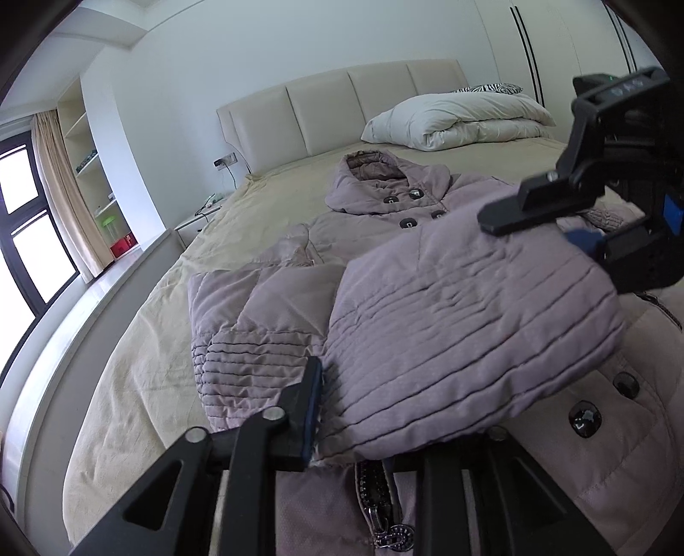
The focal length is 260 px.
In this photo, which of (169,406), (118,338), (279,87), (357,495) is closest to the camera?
(357,495)

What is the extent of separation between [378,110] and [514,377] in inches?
77.60

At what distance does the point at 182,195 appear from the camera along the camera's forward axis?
1.800 metres

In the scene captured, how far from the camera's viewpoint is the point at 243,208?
2.965ft

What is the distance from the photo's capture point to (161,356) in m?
0.295

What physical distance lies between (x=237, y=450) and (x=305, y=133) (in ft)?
6.269

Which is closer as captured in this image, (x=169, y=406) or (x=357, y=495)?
(x=357, y=495)

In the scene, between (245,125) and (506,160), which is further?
(245,125)

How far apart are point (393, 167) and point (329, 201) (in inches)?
7.40

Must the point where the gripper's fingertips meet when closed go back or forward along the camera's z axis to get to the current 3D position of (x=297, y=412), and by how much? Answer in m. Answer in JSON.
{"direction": "back", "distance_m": 0.048}

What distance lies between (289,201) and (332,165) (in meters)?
0.510

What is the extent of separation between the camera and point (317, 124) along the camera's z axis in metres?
1.528

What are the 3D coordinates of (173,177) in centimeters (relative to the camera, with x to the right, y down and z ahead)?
(-140.3, -98.4, 169.4)

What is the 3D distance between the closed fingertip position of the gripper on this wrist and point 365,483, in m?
0.073

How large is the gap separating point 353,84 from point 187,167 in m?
1.434

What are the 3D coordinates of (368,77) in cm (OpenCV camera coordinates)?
(18.7, -154.2, 136.8)

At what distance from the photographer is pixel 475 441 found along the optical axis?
0.221 feet

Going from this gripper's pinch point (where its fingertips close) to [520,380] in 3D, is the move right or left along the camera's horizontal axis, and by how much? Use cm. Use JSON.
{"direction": "right", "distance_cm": 5.2}

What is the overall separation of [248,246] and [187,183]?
1.818 metres

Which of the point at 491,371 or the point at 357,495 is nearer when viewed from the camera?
the point at 491,371

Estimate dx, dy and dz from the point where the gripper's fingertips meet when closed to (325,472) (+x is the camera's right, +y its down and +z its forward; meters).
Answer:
(-0.010, 0.074, 0.004)

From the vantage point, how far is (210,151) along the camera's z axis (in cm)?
165.0

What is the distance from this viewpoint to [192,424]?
7.83 inches

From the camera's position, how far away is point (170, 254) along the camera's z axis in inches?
61.35

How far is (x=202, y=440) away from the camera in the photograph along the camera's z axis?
6.8 centimetres

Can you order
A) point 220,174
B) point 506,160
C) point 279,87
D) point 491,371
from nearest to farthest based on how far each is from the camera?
point 491,371 → point 506,160 → point 279,87 → point 220,174

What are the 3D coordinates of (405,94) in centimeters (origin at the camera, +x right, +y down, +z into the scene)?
(45.5, -145.6, 144.4)
